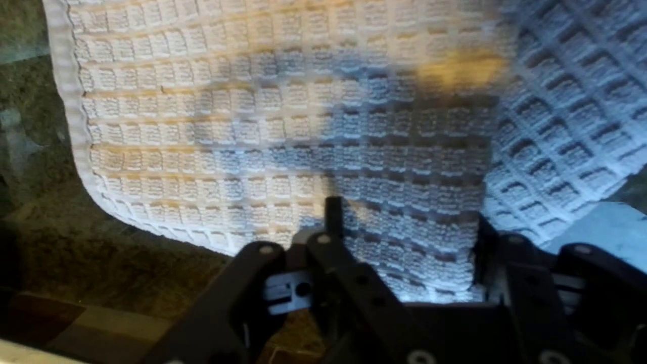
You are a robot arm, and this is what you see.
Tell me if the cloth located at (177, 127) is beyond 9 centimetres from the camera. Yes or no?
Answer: Yes.
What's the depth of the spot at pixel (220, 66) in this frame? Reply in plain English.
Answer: The camera is separated from the spot at pixel (220, 66) by 15.5 centimetres.
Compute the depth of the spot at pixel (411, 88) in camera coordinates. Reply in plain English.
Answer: The estimated depth of the spot at pixel (411, 88) from the camera is 13.0 centimetres.
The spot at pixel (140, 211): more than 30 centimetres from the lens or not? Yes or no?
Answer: No.
